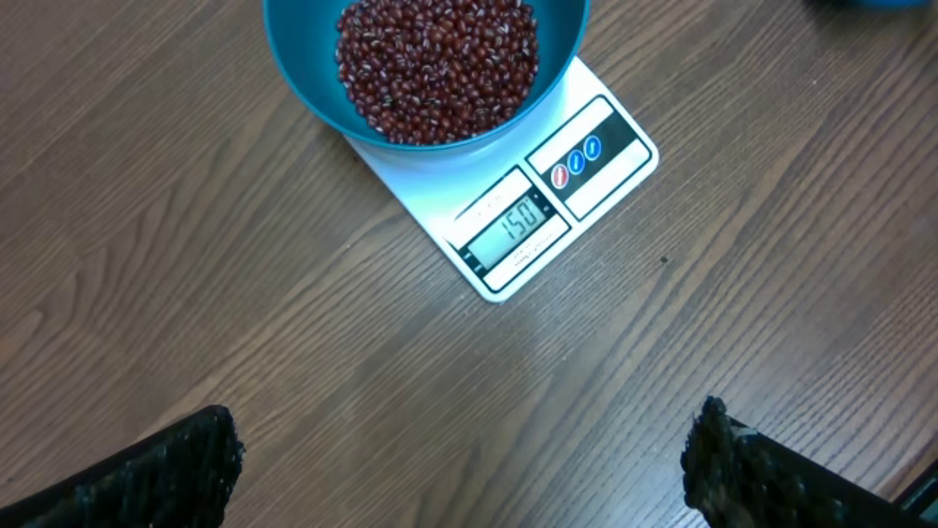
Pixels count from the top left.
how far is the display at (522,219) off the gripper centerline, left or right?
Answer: Right: 0.034 meters.
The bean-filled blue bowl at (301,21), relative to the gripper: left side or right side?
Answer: Left.
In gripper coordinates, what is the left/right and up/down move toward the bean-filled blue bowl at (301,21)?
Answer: Left: 0.096 meters; up: 0.078 meters.
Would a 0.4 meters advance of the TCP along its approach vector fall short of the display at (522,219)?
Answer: No.
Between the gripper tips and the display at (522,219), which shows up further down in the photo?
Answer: The gripper tips.
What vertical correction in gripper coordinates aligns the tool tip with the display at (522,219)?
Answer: Down: 0.039 meters.
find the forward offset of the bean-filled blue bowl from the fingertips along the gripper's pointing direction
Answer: 0.231 meters.
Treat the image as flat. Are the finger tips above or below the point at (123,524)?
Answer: Above.
